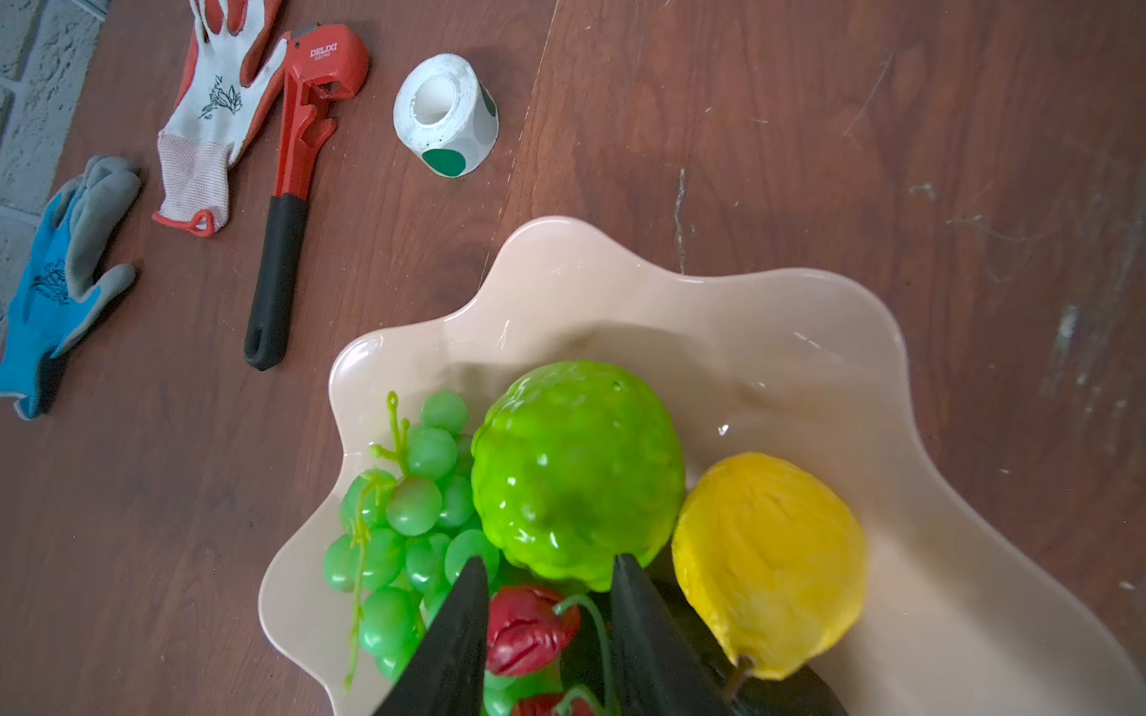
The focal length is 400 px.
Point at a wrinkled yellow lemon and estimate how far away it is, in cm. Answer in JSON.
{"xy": [770, 545], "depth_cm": 10.9}
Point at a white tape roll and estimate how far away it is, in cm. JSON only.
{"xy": [443, 105], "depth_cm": 22.3}
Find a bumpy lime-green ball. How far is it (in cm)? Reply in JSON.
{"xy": [579, 460], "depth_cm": 11.6}
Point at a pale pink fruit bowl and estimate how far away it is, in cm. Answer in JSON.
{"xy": [770, 356], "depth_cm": 13.2}
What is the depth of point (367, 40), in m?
0.283
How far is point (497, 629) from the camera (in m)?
0.121
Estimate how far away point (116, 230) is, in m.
0.357
